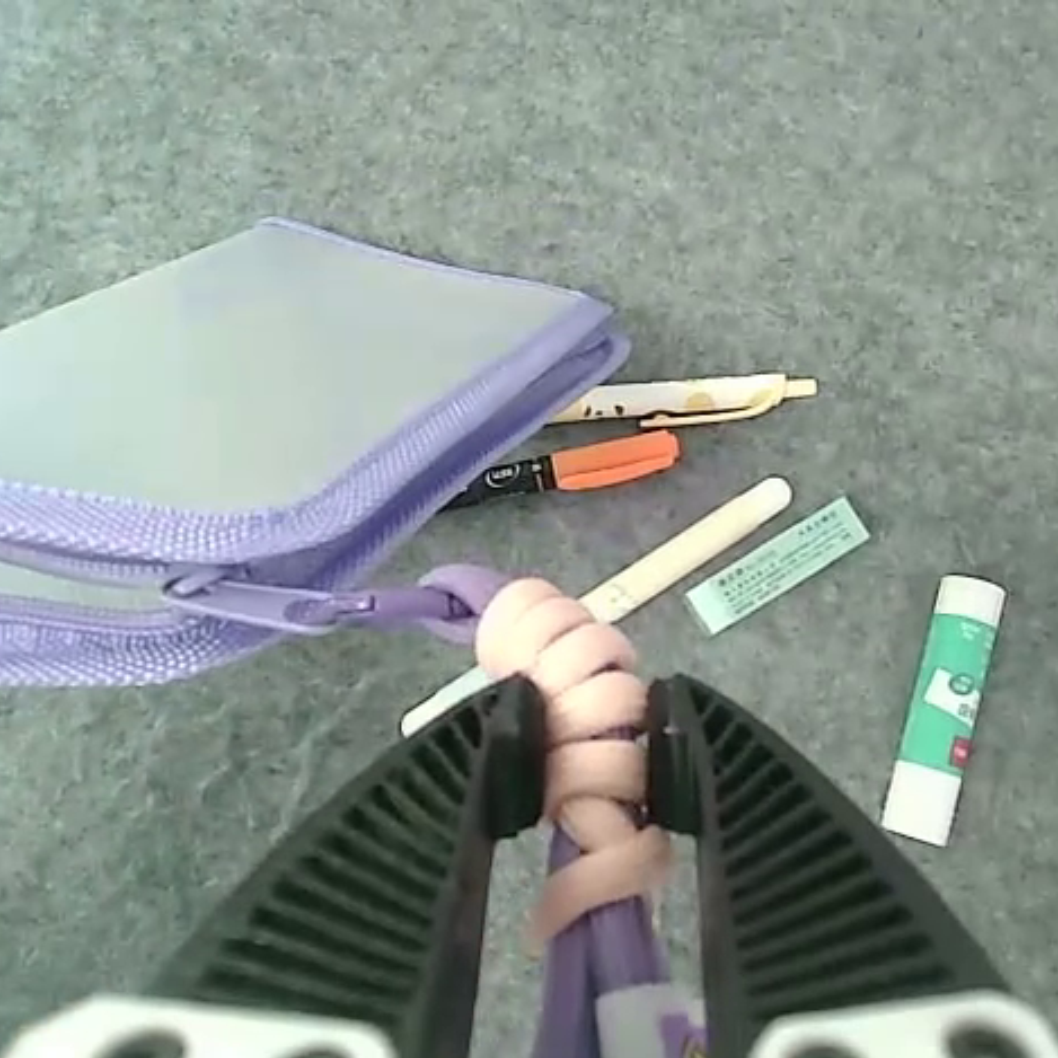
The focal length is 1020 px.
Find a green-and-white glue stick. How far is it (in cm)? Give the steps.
Location: (950, 707)
Edges: (912, 839), (977, 578)
Size in pixels = √((977 - 912)² + (839 - 578)²) = 269 px
Physical size ≈ 8.3 cm
Distance from the camera = focal length × physical size / size in pixels = 1020 × 8.3 / 269 = 31.5 cm
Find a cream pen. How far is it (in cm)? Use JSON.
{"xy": [675, 400], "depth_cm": 33.8}
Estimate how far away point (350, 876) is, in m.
0.093
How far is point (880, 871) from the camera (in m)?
0.094
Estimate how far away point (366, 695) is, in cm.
32.4
